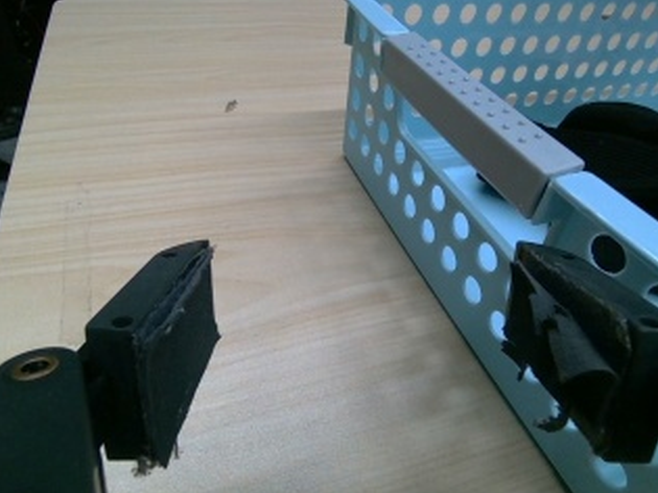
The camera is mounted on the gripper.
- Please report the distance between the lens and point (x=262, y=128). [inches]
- About 10.3 inches
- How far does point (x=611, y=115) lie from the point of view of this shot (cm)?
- About 25.1 centimeters
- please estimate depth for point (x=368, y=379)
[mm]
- About 155 millimeters
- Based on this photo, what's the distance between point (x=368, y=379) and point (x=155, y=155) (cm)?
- About 15.8 centimeters
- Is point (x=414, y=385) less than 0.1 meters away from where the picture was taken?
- No
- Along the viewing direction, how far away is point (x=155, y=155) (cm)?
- About 23.2 centimeters
